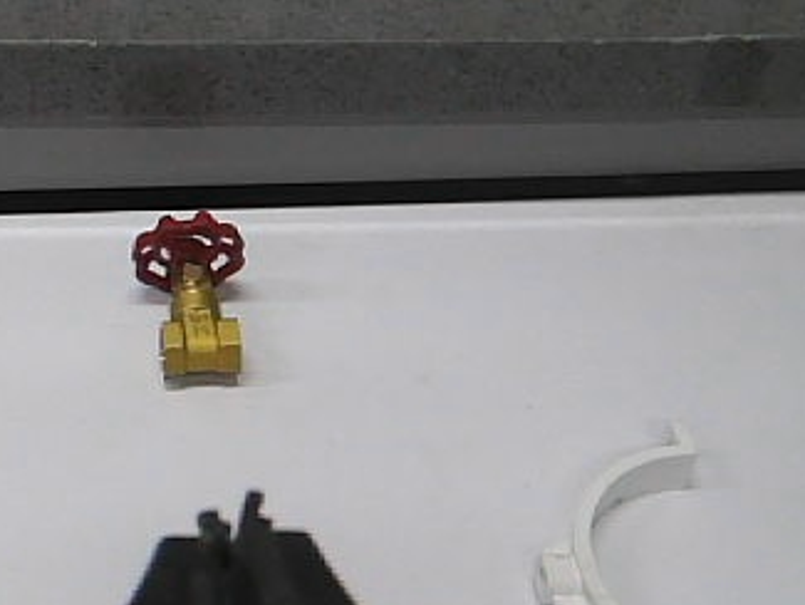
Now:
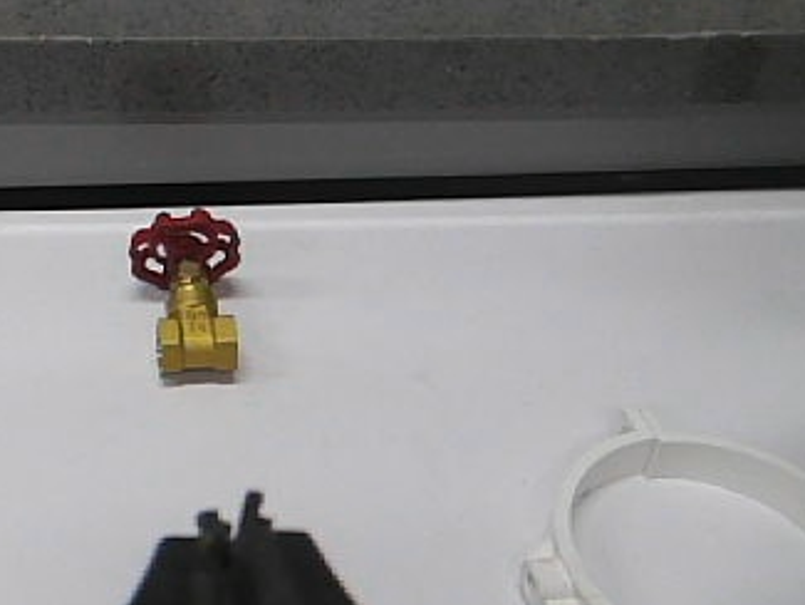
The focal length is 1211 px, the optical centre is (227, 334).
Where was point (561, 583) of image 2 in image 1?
[571, 580]
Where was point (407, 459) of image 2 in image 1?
[410, 463]
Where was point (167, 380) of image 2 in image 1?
[170, 383]
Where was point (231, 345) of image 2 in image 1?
[235, 348]
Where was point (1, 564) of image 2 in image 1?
[4, 567]
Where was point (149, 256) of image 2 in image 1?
[153, 259]
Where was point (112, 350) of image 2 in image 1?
[115, 353]
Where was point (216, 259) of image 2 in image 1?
[220, 262]
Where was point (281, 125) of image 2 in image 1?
[284, 128]
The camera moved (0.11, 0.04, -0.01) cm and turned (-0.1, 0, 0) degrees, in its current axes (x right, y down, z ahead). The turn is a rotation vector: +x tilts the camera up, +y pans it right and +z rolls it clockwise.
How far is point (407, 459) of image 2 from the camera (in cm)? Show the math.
In image 1: (410, 463)
Lens distortion: small
Without the rotation = (410, 463) rotated by (0.1, 0, 0) degrees = (410, 461)
Shift in x = 410 - 407 = 3 px, too small to triangulate
Estimated depth ≈ 50.1 cm
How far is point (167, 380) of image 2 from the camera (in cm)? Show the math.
In image 1: (170, 383)
Lens distortion: small
Without the rotation = (170, 383) rotated by (0.1, 0, 0) degrees = (170, 381)
Shift in x = 170 - 167 = 3 px, too small to triangulate
Estimated depth ≈ 53.1 cm
